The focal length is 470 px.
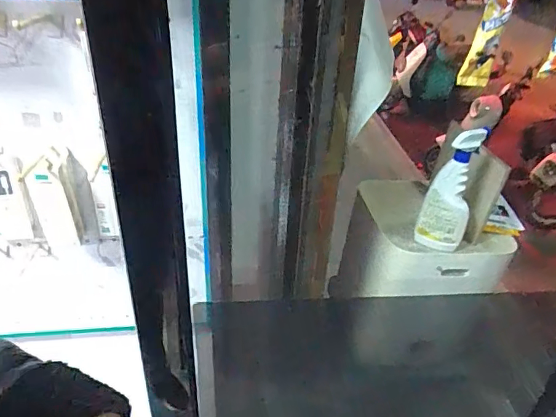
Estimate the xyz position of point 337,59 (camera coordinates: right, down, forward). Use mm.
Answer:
(92, -229, 721)

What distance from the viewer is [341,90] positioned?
764 mm

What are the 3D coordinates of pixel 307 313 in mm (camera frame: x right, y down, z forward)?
(70, 254, 1130)

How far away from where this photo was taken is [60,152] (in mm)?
770

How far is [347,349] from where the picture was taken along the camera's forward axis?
122.1cm

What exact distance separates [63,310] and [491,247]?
3.025ft

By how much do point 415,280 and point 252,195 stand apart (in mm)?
403

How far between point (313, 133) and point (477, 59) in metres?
0.313

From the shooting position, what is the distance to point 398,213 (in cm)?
110.3

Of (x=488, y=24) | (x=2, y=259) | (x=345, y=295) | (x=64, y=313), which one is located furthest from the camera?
(x=345, y=295)

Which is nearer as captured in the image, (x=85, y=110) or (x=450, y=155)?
(x=85, y=110)

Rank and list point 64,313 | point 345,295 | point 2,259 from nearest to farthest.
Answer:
point 2,259 < point 64,313 < point 345,295

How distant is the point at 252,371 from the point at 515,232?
0.724m

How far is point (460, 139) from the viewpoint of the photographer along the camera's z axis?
2.903ft

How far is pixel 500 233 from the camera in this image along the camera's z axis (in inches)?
42.77

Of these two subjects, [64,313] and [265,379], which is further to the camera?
[265,379]

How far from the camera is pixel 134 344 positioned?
102.2cm

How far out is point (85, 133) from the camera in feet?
2.459

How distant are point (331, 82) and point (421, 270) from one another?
1.592ft

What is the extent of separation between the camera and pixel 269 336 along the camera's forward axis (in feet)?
3.760

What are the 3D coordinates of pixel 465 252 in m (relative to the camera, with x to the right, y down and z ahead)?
(0.402, 0.094, 1.006)

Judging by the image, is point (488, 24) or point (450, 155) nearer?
point (488, 24)

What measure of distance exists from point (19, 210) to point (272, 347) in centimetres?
66.0
